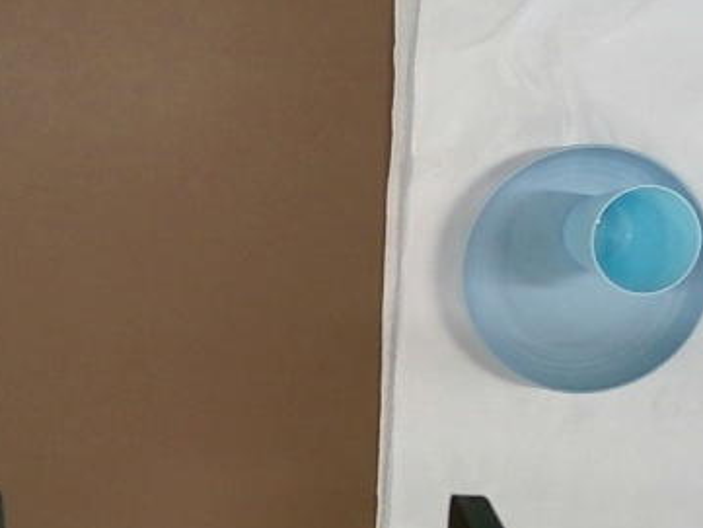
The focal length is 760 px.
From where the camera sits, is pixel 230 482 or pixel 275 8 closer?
pixel 275 8

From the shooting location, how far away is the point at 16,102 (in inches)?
23.00

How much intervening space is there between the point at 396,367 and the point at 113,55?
34.2 cm

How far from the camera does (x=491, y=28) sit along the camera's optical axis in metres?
0.60

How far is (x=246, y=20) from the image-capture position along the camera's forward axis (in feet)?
1.93

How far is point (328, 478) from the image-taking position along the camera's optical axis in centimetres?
64.9

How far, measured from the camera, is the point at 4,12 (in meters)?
0.57

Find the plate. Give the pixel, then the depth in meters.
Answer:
(530, 310), 0.629 meters

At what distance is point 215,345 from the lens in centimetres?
62.6

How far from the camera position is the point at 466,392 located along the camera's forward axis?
643 millimetres

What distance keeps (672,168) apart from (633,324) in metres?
0.13

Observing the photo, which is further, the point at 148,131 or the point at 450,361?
the point at 450,361

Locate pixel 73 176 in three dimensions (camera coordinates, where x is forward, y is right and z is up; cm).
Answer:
(59.7, -22.8, 7.2)

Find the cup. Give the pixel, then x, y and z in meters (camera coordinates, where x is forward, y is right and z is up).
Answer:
(647, 240), at (0.594, 0.222, 0.018)

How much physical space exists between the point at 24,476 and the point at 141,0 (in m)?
0.41

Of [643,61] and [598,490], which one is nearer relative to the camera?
[643,61]

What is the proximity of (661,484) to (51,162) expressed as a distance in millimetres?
577

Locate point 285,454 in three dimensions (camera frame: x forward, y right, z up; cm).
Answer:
(64.4, -5.7, -16.3)

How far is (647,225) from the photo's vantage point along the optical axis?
59.4 cm
